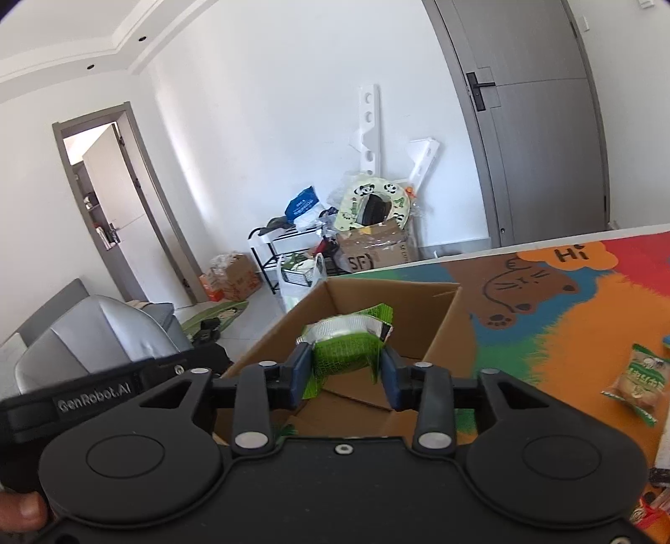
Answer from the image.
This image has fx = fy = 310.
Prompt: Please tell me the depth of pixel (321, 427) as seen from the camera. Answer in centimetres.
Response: ~27.6 cm

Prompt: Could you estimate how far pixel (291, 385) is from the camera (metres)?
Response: ~0.094 m

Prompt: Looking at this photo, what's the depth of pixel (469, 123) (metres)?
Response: ~1.493 m

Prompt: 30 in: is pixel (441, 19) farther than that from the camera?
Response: yes

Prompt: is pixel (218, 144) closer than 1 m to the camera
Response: no

